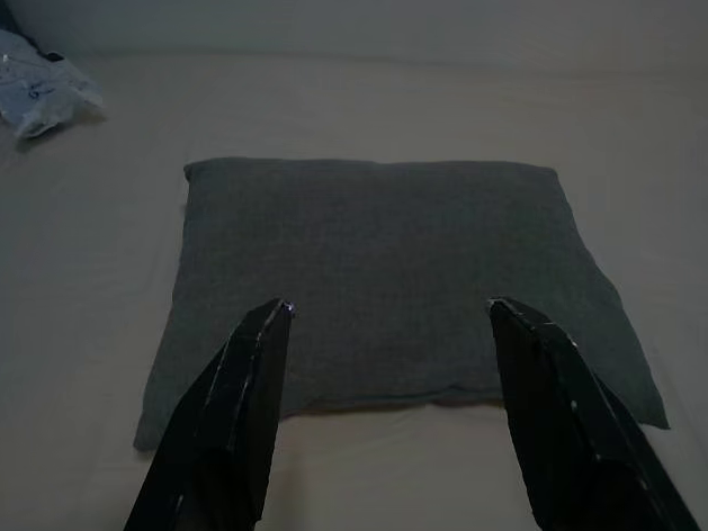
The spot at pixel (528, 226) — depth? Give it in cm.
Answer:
About 39.4 cm.
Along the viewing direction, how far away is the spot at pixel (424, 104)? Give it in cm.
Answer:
About 78.4 cm.
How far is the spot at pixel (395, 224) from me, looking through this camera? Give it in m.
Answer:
About 0.375 m.
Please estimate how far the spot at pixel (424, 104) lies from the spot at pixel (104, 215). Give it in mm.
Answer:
About 532 mm.
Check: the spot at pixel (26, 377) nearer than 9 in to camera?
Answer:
Nope.
